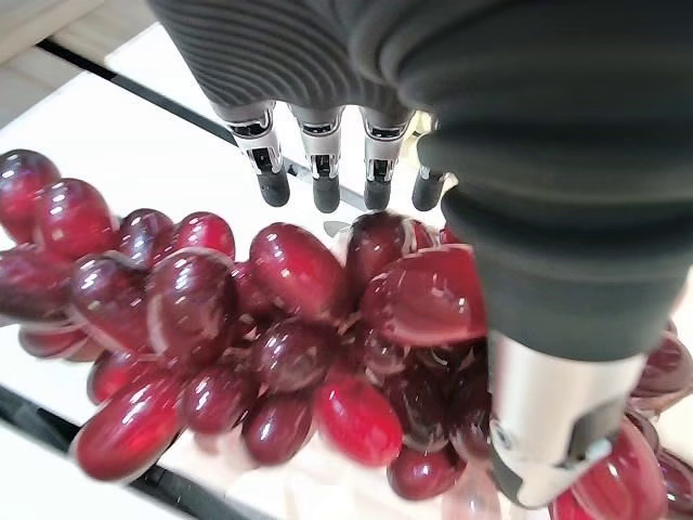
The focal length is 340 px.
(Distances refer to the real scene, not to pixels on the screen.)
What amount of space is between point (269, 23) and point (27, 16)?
19.1 centimetres

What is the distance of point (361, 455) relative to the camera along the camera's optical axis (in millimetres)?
93

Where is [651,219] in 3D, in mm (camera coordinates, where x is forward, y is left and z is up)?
(47, -41, 8)

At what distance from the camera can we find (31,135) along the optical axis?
0.157 metres

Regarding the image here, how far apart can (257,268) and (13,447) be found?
0.094 m

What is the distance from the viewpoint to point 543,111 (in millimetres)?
44

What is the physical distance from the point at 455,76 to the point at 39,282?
114mm

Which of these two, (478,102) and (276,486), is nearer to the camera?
(478,102)

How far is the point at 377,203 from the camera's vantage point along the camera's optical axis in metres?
0.165

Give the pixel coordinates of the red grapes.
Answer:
(282, 326)

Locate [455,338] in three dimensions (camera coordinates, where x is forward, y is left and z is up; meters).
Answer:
(0.089, -0.027, -0.015)

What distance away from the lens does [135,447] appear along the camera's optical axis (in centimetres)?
9.8

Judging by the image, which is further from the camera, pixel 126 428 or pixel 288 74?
pixel 126 428

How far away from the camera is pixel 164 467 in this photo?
111mm

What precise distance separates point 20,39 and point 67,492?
20.1 cm

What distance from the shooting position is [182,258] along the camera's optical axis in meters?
0.085

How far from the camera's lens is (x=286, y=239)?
9.4 cm

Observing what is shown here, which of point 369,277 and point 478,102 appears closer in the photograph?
point 478,102
